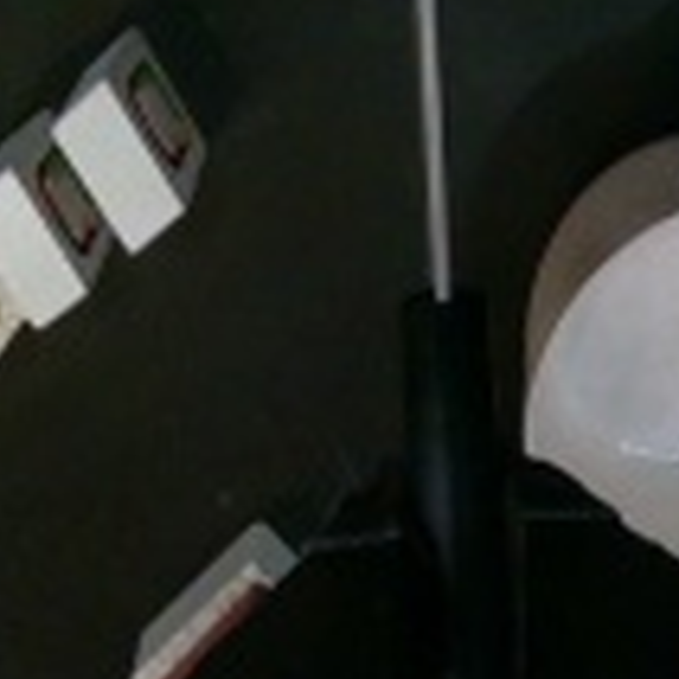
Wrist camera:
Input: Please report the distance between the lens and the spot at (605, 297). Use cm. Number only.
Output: 33.4
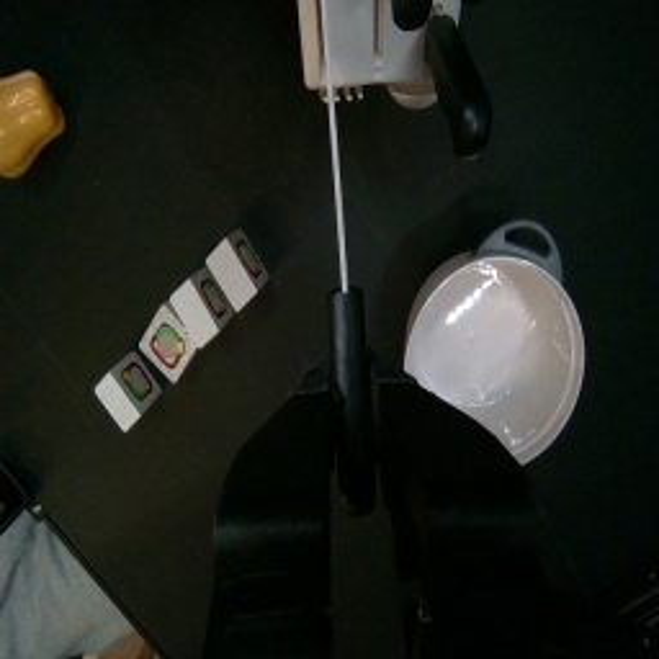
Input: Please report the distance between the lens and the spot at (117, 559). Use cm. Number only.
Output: 40.6
